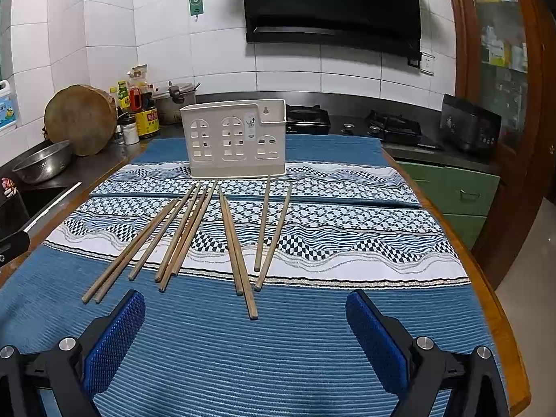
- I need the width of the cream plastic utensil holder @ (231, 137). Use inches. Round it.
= 7
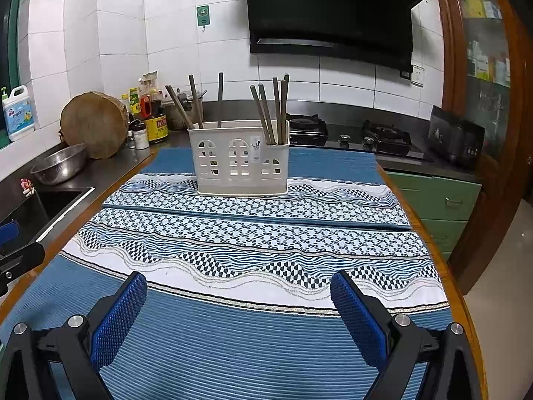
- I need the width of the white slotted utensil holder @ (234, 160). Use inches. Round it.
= 7
